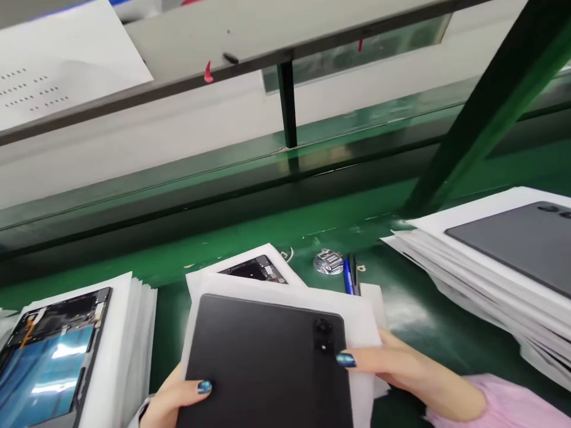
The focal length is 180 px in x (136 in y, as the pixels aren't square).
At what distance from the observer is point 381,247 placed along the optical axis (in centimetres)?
44.8

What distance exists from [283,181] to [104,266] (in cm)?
69.0

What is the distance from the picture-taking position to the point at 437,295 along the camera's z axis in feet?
1.257

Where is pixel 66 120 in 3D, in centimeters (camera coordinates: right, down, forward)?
(-55.9, -32.4, 34.7)

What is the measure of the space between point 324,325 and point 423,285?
0.952ft

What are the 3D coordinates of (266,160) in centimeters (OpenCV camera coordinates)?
(-9.7, -33.4, 86.2)

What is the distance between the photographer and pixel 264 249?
0.394 m

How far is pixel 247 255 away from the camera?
0.381m

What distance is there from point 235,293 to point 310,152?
3.249ft

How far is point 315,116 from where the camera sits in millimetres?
1469

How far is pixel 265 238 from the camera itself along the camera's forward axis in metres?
0.473

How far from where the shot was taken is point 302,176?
0.719 metres

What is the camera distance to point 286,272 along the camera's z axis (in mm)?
356

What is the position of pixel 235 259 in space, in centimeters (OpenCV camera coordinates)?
(-10.7, 12.8, 37.3)

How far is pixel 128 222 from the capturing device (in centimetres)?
54.9
